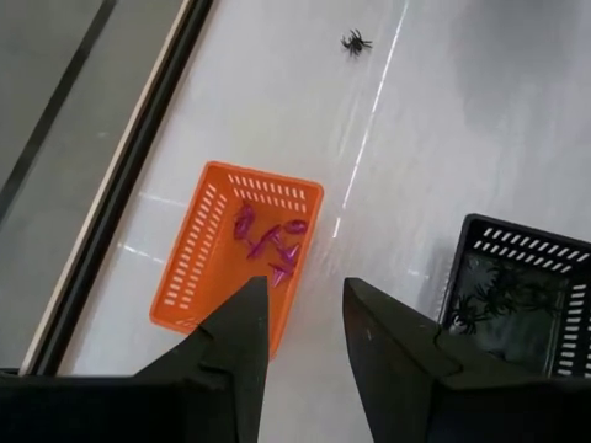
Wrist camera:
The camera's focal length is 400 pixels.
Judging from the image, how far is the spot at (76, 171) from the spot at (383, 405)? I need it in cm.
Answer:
~166 centimetres
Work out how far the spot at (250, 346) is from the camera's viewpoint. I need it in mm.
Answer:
It's 71 millimetres away.
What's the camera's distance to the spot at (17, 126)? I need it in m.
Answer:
Its depth is about 1.61 metres.
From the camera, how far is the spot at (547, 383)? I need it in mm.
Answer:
Its depth is about 40 millimetres.
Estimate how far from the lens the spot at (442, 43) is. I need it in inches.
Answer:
Close to 17 inches.
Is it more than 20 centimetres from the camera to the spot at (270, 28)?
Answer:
yes
